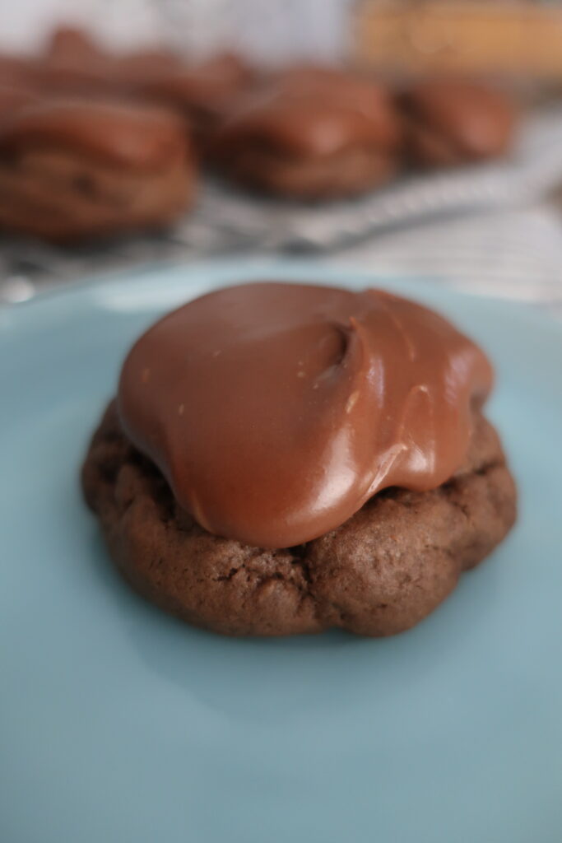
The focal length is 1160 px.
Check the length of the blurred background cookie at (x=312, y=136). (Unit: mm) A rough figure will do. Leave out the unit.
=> 63
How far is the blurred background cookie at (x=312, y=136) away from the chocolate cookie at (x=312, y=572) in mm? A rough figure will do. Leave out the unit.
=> 217
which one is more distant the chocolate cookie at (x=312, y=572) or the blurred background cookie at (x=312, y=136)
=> blurred background cookie
